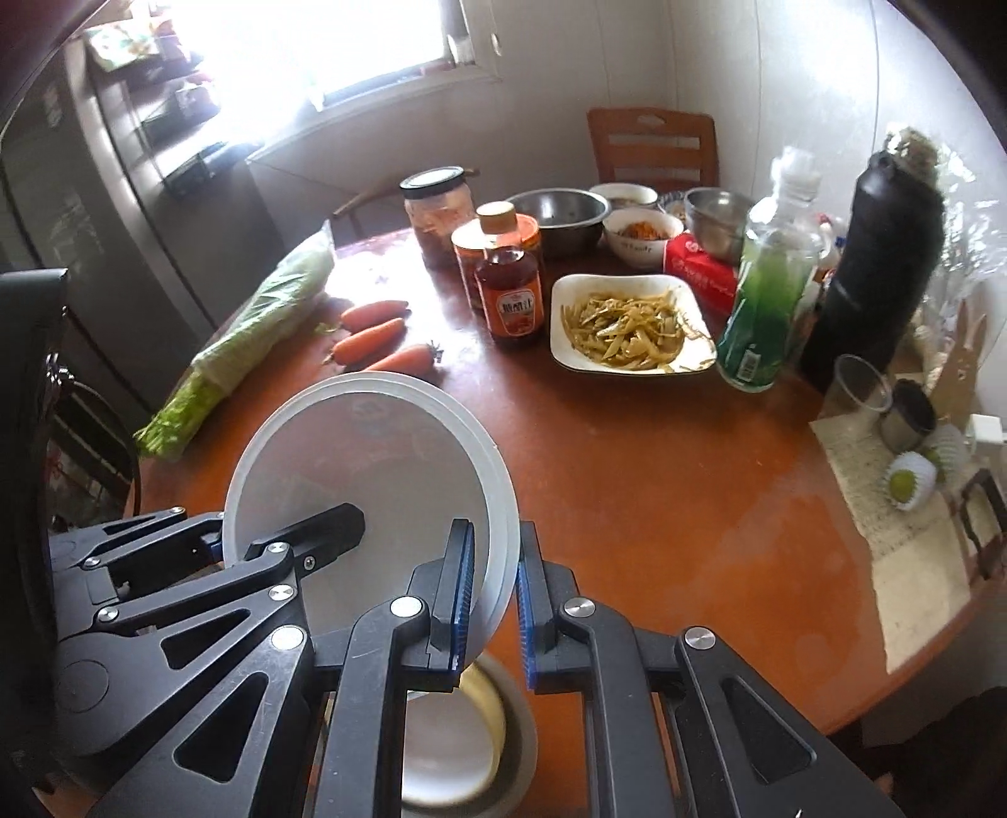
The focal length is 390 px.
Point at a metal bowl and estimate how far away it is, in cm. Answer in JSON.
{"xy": [715, 214], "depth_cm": 32.0}
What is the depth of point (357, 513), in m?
0.150
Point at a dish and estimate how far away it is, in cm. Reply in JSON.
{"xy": [697, 356], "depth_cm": 32.9}
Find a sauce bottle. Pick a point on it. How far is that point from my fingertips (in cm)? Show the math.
Where the fingertips would meet: pixel (499, 537), depth ≈ 12.9 cm
Sauce bottle: pixel (508, 282), depth ≈ 34.7 cm
Forward = object depth - fingertip depth = 34.7 - 12.9 = 21.8 cm
Right of the fingertips ≈ 1.0 cm
Down from the fingertips ≈ -17.5 cm
Straight-line distance = √(forward² + right² + down²) = √(21.8² + 1.0² + (-17.5)²) = 28.0 cm
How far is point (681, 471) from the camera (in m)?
0.297
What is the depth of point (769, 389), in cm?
32.5
